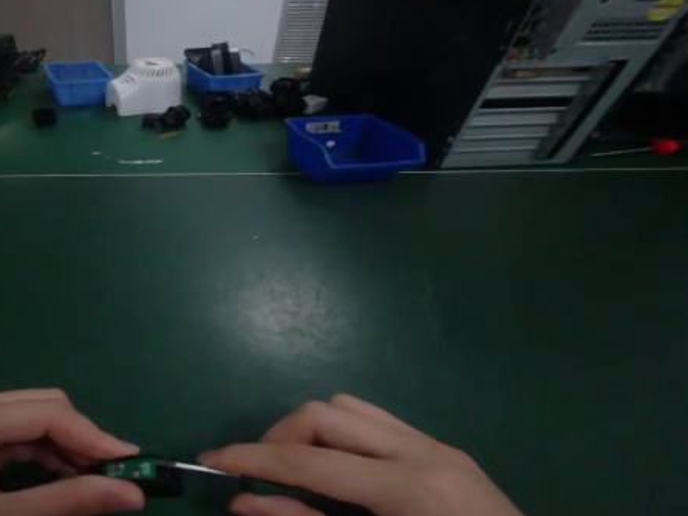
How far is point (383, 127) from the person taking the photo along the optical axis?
640 millimetres

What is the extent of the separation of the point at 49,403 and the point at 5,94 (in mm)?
782

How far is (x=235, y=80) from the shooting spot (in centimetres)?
76.1

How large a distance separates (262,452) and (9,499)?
0.10 meters

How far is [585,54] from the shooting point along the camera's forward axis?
1.921 ft

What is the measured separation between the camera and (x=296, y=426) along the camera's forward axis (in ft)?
0.75

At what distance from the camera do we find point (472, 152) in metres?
0.65

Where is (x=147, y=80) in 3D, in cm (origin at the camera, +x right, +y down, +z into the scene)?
(-27.5, -35.7, 64.9)

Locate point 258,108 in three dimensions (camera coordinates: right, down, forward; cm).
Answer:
(-11.6, -29.6, 70.3)

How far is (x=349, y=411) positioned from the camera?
0.24 metres

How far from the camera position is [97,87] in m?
0.66

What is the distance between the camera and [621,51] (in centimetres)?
60.2

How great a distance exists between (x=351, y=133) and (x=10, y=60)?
0.66m

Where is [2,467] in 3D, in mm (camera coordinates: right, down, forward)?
(-149, 130, 192)

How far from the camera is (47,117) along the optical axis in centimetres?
58.0
